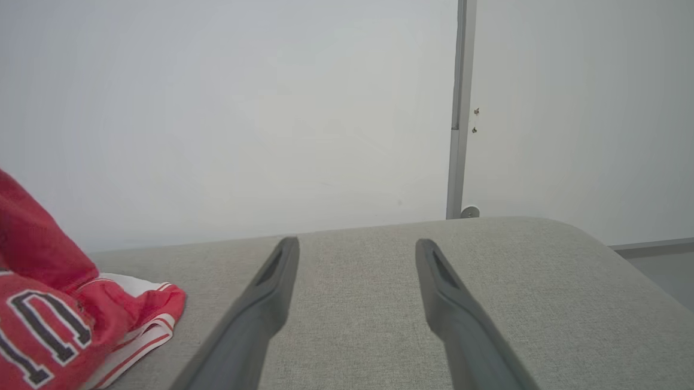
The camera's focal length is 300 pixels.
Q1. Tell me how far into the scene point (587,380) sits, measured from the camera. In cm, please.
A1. 21cm, roughly.

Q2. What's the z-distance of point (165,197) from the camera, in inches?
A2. 23in, roughly.

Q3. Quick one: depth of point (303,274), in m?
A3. About 0.35m from the camera.

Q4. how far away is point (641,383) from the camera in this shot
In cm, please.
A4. The camera is 20cm from point (641,383).

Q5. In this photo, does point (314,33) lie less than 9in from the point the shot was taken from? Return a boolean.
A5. false

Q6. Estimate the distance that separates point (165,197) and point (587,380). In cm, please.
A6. About 67cm.

